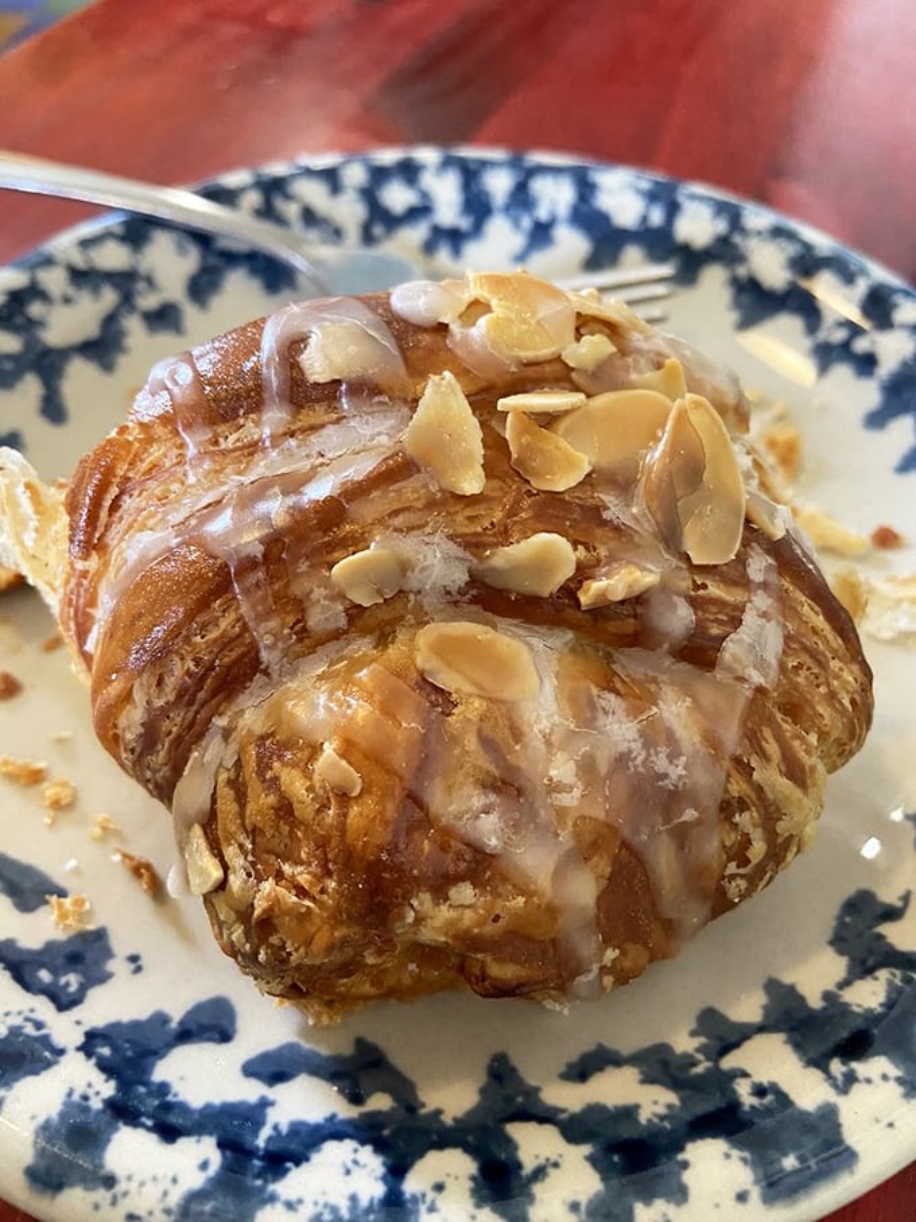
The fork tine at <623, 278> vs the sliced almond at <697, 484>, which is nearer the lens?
the sliced almond
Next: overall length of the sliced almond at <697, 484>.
1.8 cm
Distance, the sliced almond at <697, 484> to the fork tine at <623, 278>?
9.1 cm
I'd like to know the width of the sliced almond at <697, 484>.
1.1 cm
